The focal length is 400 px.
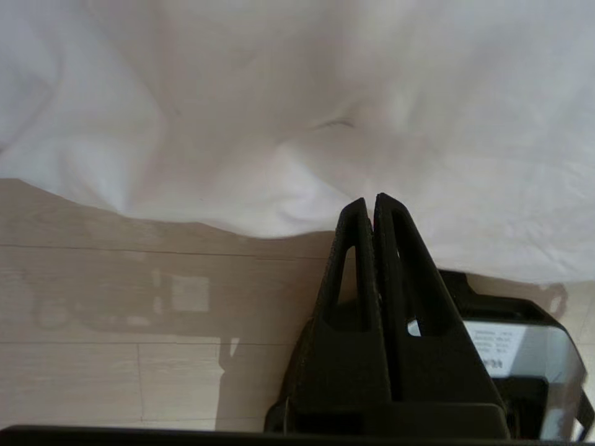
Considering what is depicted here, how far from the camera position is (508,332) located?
1.740 ft

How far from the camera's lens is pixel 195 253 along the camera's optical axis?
0.735 metres

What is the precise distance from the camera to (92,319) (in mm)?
771

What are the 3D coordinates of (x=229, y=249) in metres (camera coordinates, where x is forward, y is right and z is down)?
(0.731, -0.119, 0.046)

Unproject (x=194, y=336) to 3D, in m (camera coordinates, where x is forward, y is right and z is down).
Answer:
(0.799, -0.196, 0.218)

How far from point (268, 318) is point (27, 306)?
420mm

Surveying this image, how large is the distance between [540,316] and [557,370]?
3.56 inches

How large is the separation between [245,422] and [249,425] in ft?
0.049

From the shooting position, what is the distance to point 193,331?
2.606 feet

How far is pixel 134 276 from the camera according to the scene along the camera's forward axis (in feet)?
2.446

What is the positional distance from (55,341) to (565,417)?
0.890 metres

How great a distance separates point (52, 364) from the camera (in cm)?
80.0

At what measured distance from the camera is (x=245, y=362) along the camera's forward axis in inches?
32.64

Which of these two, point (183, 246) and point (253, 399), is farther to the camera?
point (253, 399)

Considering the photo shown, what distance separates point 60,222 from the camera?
701 millimetres

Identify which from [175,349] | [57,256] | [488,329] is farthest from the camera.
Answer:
[175,349]

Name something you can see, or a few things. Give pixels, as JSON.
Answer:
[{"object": "duvet", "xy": [434, 93]}]

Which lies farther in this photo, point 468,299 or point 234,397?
point 234,397
